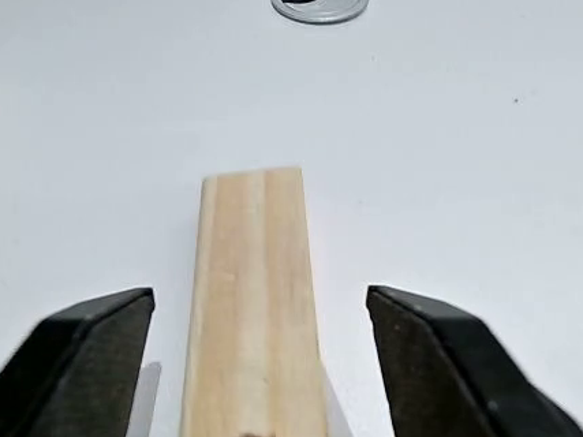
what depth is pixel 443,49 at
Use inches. Approx. 9.8 inches.
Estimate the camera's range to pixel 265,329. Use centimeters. Approx. 11.1 centimeters.
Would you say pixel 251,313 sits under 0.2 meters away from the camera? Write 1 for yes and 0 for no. 1
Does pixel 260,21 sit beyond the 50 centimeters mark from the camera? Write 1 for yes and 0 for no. 0
